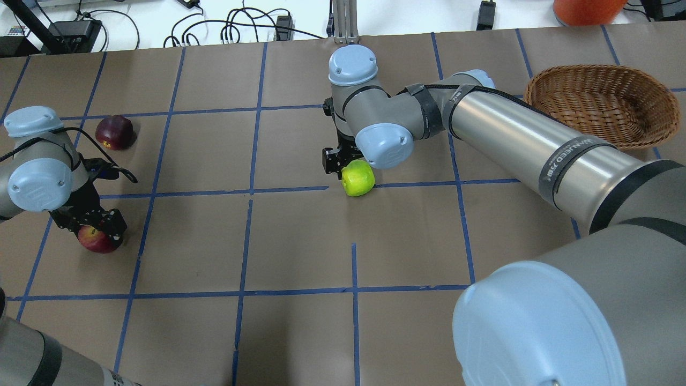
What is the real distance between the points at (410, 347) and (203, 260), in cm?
47.7
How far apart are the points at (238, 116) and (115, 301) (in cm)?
51.7
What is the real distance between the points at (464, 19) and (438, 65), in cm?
29.8
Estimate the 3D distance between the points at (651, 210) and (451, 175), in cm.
61.7
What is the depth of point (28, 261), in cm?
85.1
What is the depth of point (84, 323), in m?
0.786
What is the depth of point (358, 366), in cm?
72.1
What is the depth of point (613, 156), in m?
0.334
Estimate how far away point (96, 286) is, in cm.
82.1
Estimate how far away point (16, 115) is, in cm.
61.3
